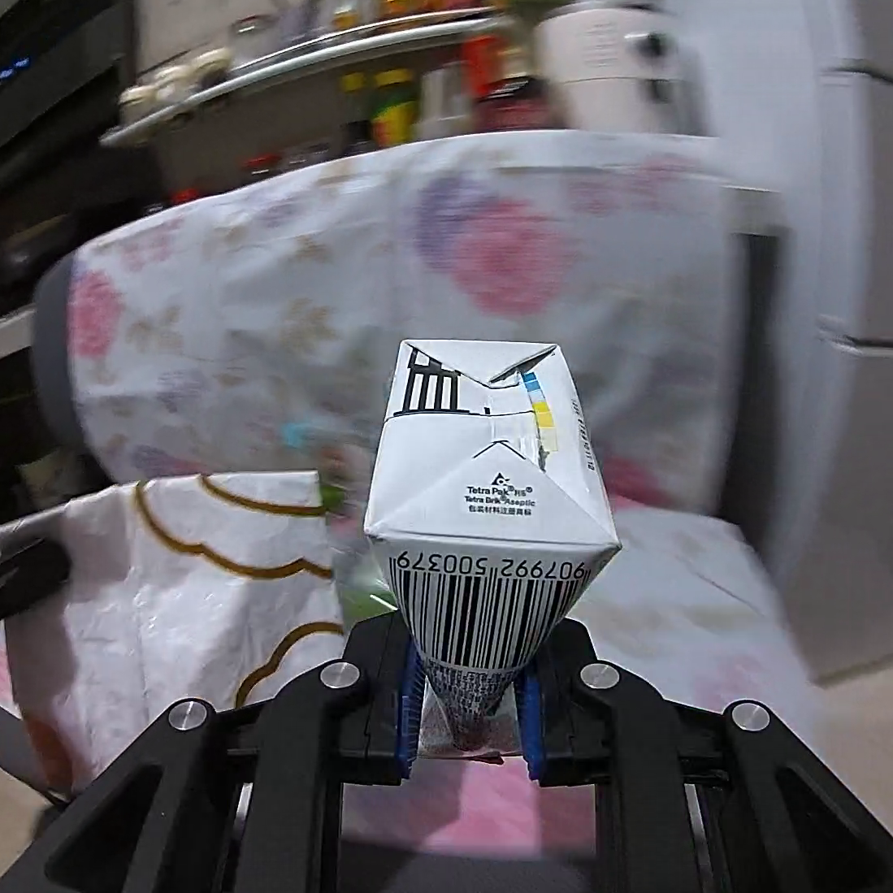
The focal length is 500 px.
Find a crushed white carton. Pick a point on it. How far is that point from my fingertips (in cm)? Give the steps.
Where the fingertips would meet: at (469, 593), depth: about 12.9 cm
Crushed white carton: at (490, 523), depth: about 6.0 cm
Ahead = object depth - fingertip depth = 6.0 - 12.9 = -6.9 cm
Right of the fingertips: about 0.2 cm
Down from the fingertips: about -2.8 cm
Straight-line distance = sqrt(ahead^2 + right^2 + down^2) = sqrt((-6.9)^2 + 0.2^2 + (-2.8)^2) = 7.4 cm
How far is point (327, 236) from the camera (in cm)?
42.4
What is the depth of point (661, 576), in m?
0.37
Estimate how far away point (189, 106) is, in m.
0.64
